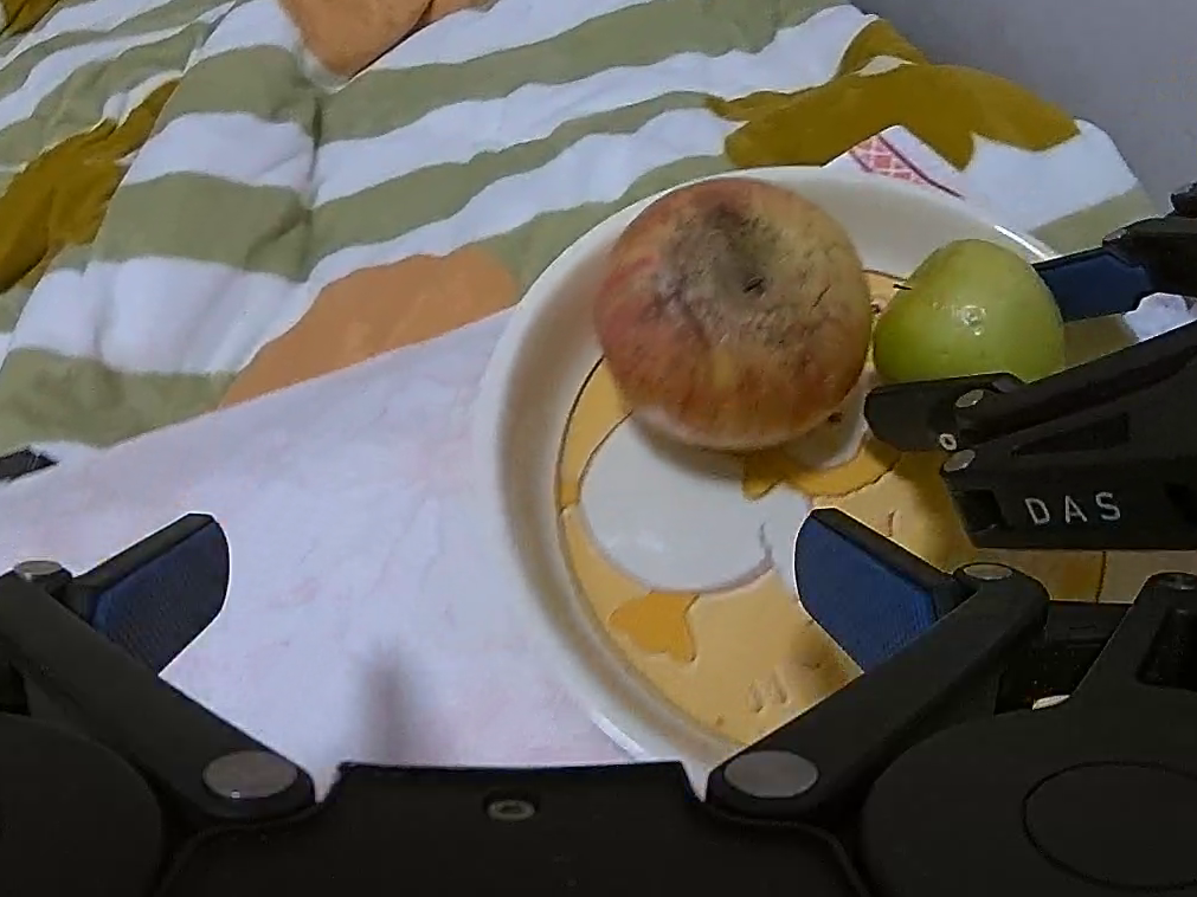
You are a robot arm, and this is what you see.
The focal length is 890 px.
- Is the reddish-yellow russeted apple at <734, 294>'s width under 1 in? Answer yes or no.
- no
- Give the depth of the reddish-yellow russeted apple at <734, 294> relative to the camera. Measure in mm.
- Approximately 205 mm.
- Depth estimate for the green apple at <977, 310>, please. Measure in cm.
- Around 21.0 cm.
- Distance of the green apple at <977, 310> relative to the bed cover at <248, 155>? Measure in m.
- I get 0.501 m.
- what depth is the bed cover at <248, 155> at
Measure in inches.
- Around 23.2 in.
